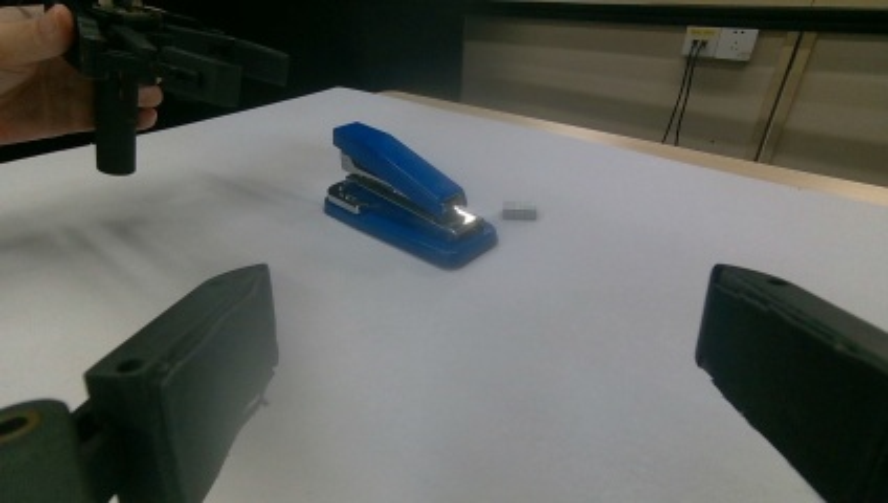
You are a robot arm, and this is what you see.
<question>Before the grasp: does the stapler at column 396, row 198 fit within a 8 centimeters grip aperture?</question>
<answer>yes</answer>
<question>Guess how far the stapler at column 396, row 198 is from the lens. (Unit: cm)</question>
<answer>roughly 30.4 centimeters</answer>
